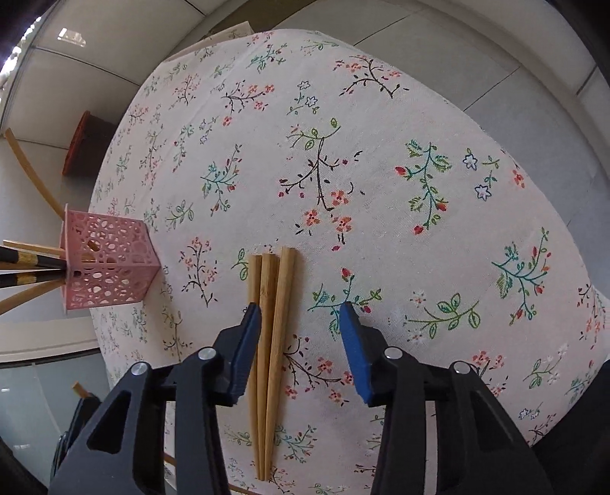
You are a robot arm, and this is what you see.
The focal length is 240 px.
The spot at pixel (x=310, y=50) has a depth from the camera of 14.1 centimeters.
Of the spot at pixel (x=276, y=93) and the spot at pixel (x=423, y=193), the camera is closer to the spot at pixel (x=423, y=193).
The vector from the spot at pixel (x=310, y=50) to the spot at pixel (x=276, y=93) has a length of 5.2 centimeters.
